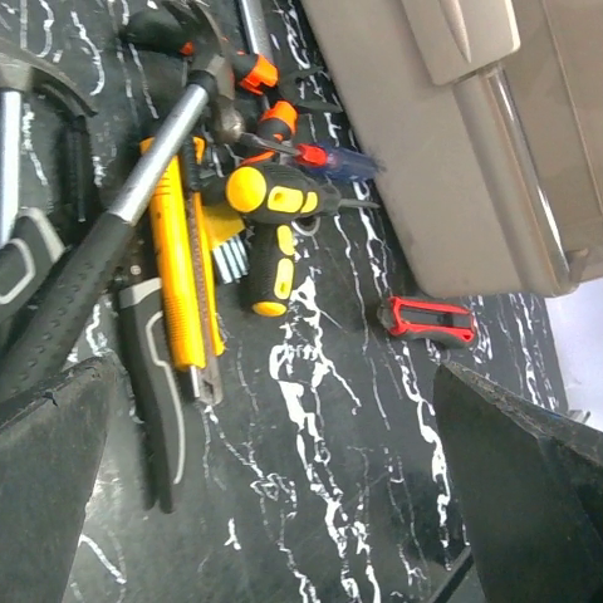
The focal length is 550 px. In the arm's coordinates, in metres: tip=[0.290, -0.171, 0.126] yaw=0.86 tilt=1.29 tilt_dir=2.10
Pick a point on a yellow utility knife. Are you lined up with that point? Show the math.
Yellow utility knife: at (179, 277)
Spot straight below the gripper: (68, 396)
Error right in the image ≈ 0.038 m
Error up in the image ≈ 0.057 m
Image right, in the arm's axes = (cos(yaw), sin(yaw)) = (cos(0.86), sin(0.86)) = (0.652, 0.758)
Image up, in the arm's axes = (-sin(yaw), cos(yaw)) = (-0.758, 0.652)
Move = error right * image right + error up * image up = 0.038 * (0.652, 0.758) + 0.057 * (-0.758, 0.652) = (-0.018, 0.066) m
Target = tip + move = (0.290, -0.171) + (-0.018, 0.066) = (0.272, -0.105) m
Distance to move = sqrt((-0.018)^2 + 0.066^2) = 0.068 m
Lined up (within 0.02 m)? 0.068 >= 0.02, so no
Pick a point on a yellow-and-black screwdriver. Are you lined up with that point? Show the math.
Yellow-and-black screwdriver: at (274, 250)
Spot straight below the gripper: (68, 396)
Error right in the image ≈ 0.096 m
Error up in the image ≈ 0.086 m
Image right, in the arm's axes = (cos(yaw), sin(yaw)) = (cos(0.86), sin(0.86)) = (0.652, 0.758)
Image up, in the arm's axes = (-sin(yaw), cos(yaw)) = (-0.758, 0.652)
Move = error right * image right + error up * image up = 0.096 * (0.652, 0.758) + 0.086 * (-0.758, 0.652) = (-0.003, 0.129) m
Target = tip + move = (0.290, -0.171) + (-0.003, 0.129) = (0.287, -0.042) m
Distance to move = sqrt((-0.003)^2 + 0.129^2) = 0.129 m
Lined up (within 0.02 m)? 0.129 >= 0.02, so no
